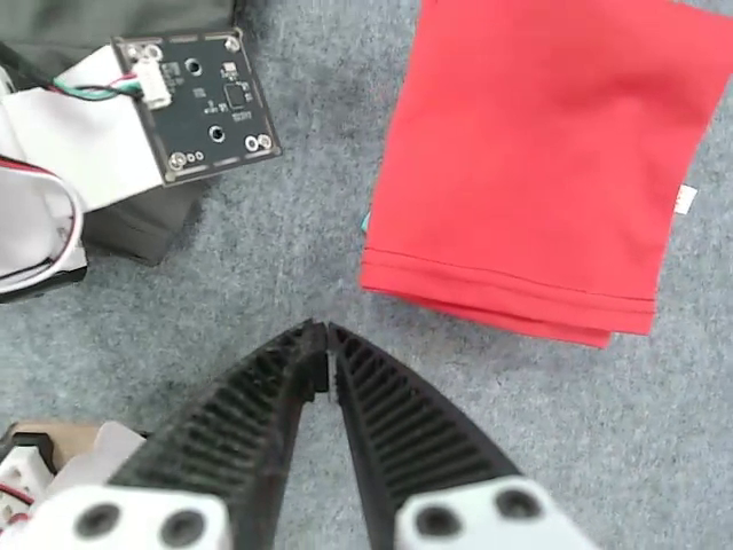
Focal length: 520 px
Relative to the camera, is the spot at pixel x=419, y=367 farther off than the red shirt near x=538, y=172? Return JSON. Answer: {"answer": true}
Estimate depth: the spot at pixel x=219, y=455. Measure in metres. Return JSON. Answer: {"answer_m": 0.089}
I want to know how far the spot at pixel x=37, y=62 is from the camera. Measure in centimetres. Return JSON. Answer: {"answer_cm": 23.7}
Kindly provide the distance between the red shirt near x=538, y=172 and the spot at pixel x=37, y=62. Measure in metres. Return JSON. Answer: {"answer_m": 0.238}
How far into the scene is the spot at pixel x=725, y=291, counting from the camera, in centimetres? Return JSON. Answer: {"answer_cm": 39.9}
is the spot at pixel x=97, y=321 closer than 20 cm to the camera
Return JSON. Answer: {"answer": false}
